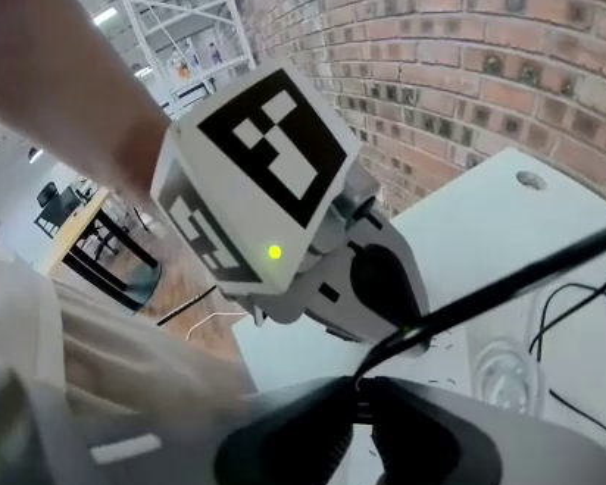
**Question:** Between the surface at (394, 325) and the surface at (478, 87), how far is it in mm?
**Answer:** Around 524 millimetres.

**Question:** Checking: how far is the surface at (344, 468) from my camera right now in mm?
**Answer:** Roughly 133 millimetres from the viewpoint.

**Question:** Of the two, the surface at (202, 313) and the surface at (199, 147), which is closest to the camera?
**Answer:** The surface at (199, 147), I think.

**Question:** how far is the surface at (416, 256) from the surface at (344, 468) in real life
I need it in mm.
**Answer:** I get 237 millimetres.

